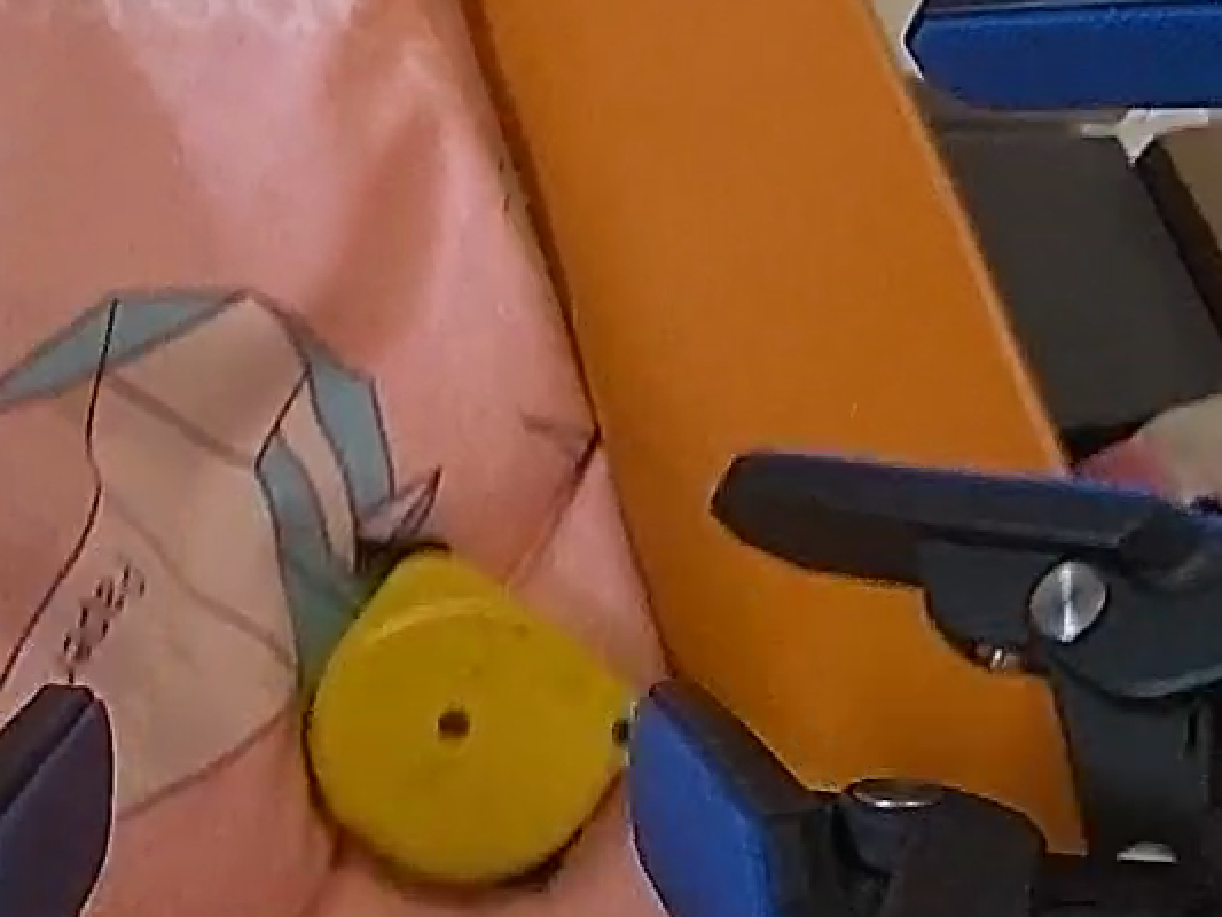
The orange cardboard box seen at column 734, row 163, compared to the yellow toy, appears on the right side in the image.
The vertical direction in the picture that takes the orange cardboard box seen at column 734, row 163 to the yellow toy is down.
